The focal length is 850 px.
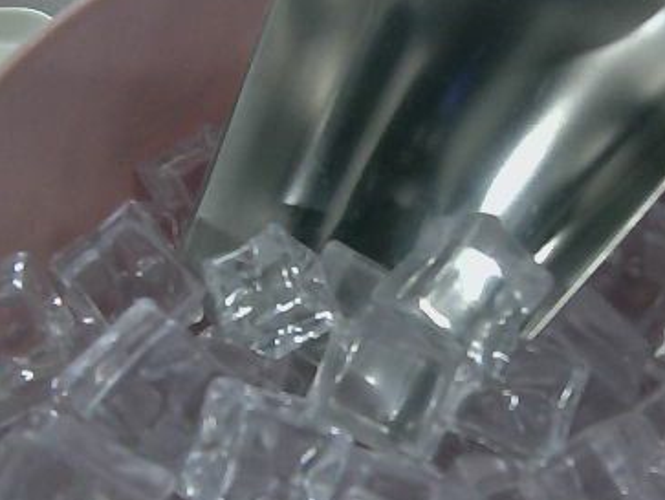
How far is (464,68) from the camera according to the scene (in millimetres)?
169

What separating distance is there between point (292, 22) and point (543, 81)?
5.6 cm

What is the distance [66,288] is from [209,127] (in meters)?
0.067

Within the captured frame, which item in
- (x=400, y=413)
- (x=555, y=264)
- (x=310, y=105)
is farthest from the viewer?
(x=310, y=105)

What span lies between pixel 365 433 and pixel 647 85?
0.090 metres

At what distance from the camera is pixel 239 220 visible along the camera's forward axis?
0.188 metres

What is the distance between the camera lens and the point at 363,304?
13.2cm

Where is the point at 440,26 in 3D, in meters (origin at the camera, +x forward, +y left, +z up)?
(0.170, -0.022, 0.045)

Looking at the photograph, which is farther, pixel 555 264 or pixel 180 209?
pixel 180 209

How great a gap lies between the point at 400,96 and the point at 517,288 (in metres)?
0.062

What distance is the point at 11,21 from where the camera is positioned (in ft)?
1.213

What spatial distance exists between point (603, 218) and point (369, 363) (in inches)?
2.56

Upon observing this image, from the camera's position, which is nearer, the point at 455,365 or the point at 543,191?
the point at 455,365

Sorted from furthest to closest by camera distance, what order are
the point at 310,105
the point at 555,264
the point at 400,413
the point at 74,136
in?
the point at 74,136 > the point at 310,105 > the point at 555,264 > the point at 400,413

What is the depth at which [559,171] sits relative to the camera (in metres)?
0.162

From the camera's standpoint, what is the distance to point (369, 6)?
176 millimetres

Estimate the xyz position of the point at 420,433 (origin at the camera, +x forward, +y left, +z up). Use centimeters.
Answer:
(11.4, -1.2, -2.5)

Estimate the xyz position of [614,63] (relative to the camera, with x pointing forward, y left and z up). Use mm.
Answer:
(161, -54, 36)

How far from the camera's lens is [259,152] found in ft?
0.612

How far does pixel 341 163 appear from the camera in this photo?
0.583 ft

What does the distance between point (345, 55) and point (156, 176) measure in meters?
0.063

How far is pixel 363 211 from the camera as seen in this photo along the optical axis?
0.575 ft

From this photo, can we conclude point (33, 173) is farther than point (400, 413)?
Yes
